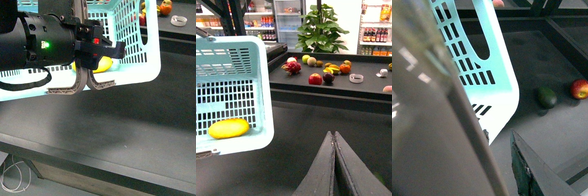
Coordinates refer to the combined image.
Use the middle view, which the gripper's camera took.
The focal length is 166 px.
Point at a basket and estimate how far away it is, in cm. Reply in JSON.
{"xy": [228, 71], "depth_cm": 53.6}
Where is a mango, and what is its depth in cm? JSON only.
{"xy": [228, 127], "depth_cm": 48.1}
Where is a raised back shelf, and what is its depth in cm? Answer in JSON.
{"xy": [361, 85], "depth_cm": 114.0}
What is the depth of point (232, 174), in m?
0.572
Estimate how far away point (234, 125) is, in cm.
48.7
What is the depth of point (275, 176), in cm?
56.9
